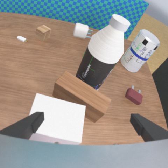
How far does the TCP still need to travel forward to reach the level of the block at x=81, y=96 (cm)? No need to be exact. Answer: 8 cm
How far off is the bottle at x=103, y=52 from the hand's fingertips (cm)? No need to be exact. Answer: 10 cm
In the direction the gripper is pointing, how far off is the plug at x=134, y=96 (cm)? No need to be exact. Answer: 16 cm
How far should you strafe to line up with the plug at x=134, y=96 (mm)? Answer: right: 112 mm
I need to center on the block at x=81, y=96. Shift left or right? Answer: left
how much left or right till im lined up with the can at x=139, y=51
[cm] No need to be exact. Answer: right: 14 cm
